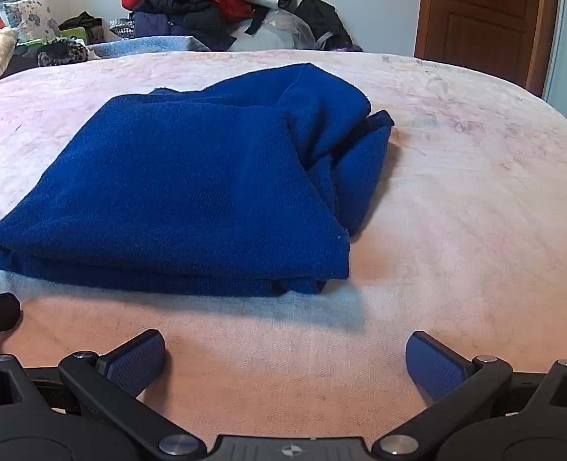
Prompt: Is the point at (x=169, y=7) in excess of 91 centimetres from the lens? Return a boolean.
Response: true

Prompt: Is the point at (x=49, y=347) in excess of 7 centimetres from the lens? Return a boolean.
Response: true

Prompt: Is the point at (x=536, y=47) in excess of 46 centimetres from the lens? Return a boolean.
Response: true

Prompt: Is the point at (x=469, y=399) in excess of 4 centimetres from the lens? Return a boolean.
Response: true

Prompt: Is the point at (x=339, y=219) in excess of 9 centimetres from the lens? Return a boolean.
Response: true

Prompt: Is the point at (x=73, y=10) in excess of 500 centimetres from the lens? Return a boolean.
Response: false

